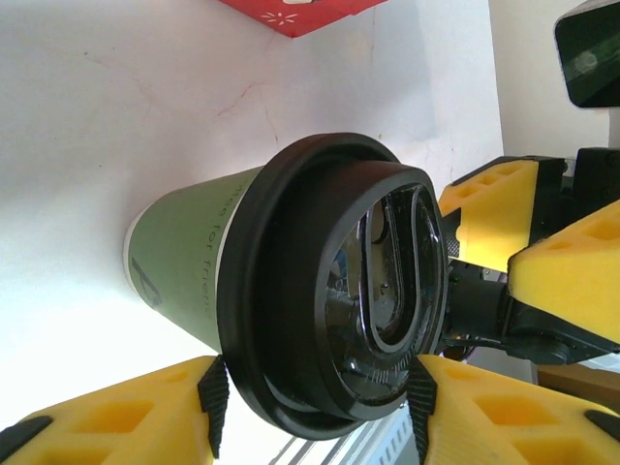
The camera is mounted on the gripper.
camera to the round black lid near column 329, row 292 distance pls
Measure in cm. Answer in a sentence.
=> The picture puts the round black lid near column 329, row 292 at a depth of 9.5 cm.
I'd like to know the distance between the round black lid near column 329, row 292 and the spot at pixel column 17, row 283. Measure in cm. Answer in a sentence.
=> The round black lid near column 329, row 292 and the spot at pixel column 17, row 283 are 13.0 cm apart.
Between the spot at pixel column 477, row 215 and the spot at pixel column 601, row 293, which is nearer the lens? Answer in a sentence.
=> From the camera's viewpoint, the closer of the spot at pixel column 601, row 293 and the spot at pixel column 477, row 215 is the spot at pixel column 601, row 293.
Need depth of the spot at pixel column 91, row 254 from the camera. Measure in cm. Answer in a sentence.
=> The camera sees the spot at pixel column 91, row 254 at a depth of 16.6 cm.
